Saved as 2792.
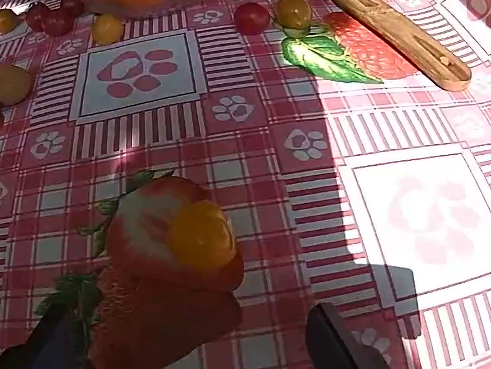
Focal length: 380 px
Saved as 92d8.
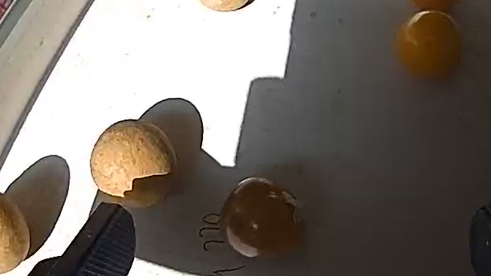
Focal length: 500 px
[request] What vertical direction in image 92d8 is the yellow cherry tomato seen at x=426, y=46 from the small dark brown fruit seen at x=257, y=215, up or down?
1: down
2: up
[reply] 2
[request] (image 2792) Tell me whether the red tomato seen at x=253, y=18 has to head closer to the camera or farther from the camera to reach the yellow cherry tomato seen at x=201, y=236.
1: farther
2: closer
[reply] 2
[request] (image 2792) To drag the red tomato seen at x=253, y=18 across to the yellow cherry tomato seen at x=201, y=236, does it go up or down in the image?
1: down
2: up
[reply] 1
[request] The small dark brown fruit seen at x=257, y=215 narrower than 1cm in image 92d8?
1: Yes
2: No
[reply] 2
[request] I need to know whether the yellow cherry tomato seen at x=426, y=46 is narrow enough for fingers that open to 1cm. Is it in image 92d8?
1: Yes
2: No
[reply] 2
